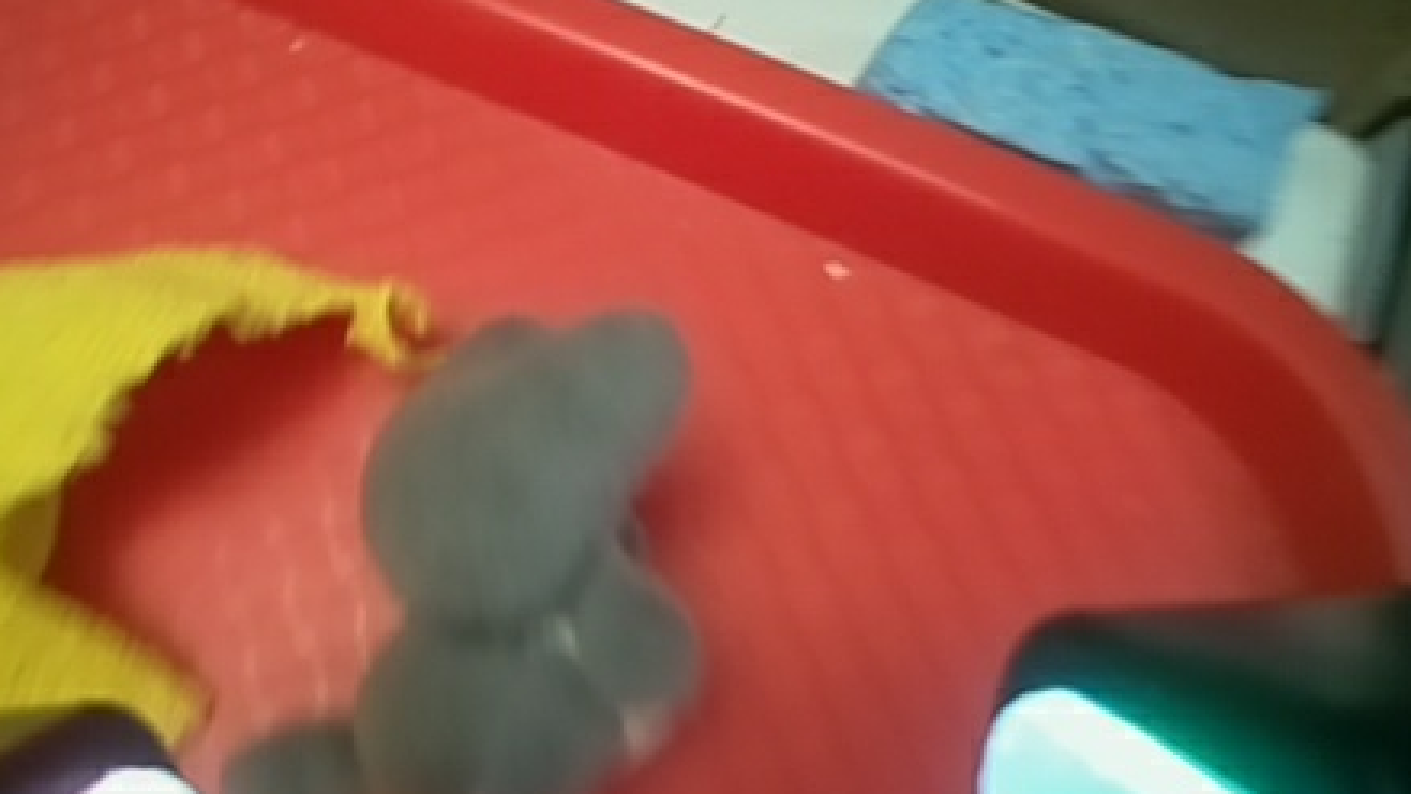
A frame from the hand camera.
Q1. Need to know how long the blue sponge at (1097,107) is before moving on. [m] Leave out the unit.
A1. 0.063

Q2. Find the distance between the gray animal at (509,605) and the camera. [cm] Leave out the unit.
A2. 11.7

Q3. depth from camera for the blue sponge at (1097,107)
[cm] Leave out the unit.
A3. 16.2

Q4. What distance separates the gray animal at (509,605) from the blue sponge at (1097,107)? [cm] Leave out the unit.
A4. 11.9

